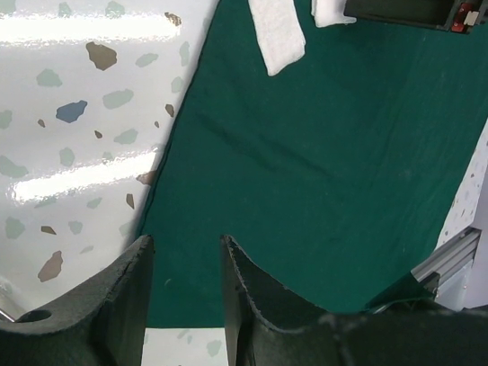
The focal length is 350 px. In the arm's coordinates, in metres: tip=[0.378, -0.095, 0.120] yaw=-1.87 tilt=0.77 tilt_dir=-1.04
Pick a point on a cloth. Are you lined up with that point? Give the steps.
Cloth: at (329, 164)
Spot straight below the gripper: (102, 177)
Offset right in the image ≈ 0.243 m
Offset up in the image ≈ -0.024 m (measured in the arm's xy plane; from this camera angle, the point appears above the landing spot)
Image right, in the arm's axes = (cos(yaw), sin(yaw)) = (cos(-1.87), sin(-1.87)) = (-0.295, -0.956)
Image up, in the arm's axes = (-sin(yaw), cos(yaw)) = (0.956, -0.295)
Move = offset right * image right + offset up * image up = 0.243 * (-0.295, -0.956) + (-0.024) * (0.956, -0.295) = (-0.095, -0.225) m
New position = tip + move = (0.378, -0.095) + (-0.095, -0.225) = (0.283, -0.320) m
Length of the move = sqrt((-0.095)^2 + (-0.225)^2) = 0.244 m
Lined up (within 0.02 m)? 0.244 >= 0.02, so no
